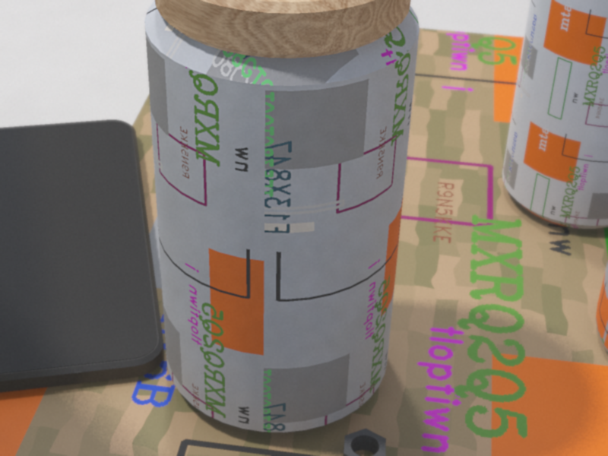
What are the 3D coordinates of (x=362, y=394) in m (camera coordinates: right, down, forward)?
(0.019, 0.053, 0.351)

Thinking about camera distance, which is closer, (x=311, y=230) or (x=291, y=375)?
(x=311, y=230)

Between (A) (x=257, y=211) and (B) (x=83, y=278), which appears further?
(B) (x=83, y=278)

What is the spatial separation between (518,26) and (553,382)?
278 millimetres

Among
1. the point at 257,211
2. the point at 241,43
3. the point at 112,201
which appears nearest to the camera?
the point at 241,43

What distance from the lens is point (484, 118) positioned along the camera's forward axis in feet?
1.689

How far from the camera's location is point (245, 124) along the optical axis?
0.278m

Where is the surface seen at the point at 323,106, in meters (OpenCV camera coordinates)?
(0.005, -0.031, 0.276)

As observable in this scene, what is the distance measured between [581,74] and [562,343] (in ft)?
0.323

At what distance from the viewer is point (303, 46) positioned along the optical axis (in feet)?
0.879

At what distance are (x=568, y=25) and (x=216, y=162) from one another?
169 millimetres

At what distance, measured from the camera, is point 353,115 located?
28.1 cm

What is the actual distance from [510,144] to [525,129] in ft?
0.056

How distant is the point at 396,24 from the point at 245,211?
0.063 m

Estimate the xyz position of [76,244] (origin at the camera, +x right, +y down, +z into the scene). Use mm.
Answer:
(-86, 6, 415)

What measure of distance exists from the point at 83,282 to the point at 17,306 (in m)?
0.025

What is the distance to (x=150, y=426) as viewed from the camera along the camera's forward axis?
35.2 cm

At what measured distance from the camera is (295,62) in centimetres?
27.1

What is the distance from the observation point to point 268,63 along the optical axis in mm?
271

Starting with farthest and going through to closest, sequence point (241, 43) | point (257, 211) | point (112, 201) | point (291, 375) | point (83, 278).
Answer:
point (112, 201), point (83, 278), point (291, 375), point (257, 211), point (241, 43)

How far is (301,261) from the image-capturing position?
0.304 metres

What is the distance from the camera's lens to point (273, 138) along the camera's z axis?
0.917 ft
